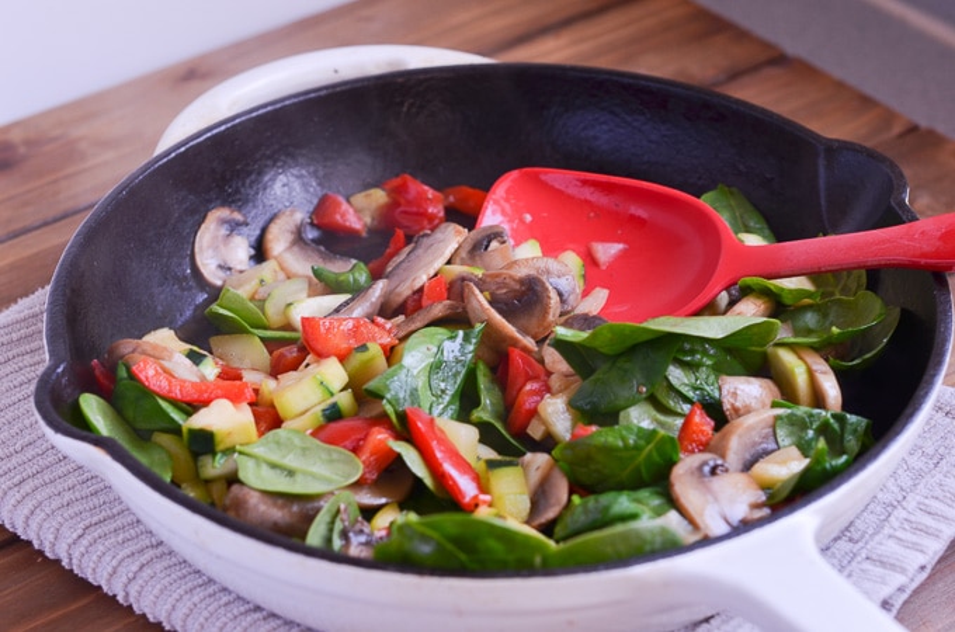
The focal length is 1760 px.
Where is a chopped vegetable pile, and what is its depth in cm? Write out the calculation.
Position in the image: (483, 388)
Endpoints: (96, 377), (865, 422)
Apparent span = √((865 − 96)² + (422 − 377)²) = 770 px
Real span ≈ 21.6 cm
Distance from the camera = focal length × real span ÷ apparent span = 1760 × 21.6 ÷ 770 = 49.4 cm
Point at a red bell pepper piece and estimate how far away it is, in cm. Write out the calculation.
Position in the image: (188, 386)
Endpoints: (129, 370), (254, 399)
Apparent span = √((254 − 129)² + (399 − 370)²) = 128 px
Real span ≈ 3.6 cm
Distance from the camera = focal length × real span ÷ apparent span = 1760 × 3.6 ÷ 128 = 49.5 cm
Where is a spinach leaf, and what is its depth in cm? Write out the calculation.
Position in the image: (462, 544)
Endpoints: (378, 544), (554, 547)
Apparent span = √((554 − 378)² + (547 − 544)²) = 176 px
Real span ≈ 4.2 cm
Distance from the camera = focal length × real span ÷ apparent span = 1760 × 4.2 ÷ 176 = 42.0 cm
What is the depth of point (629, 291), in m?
0.564
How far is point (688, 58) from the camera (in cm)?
72.7
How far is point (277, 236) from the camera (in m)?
0.593
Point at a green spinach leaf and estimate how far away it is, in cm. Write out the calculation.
Position in the image: (618, 458)
Endpoints: (558, 464), (679, 452)
Apparent span = √((679 − 558)² + (464 − 452)²) = 122 px
Real span ≈ 3.2 cm
Distance from the camera = focal length × real span ÷ apparent span = 1760 × 3.2 ÷ 122 = 46.2 cm
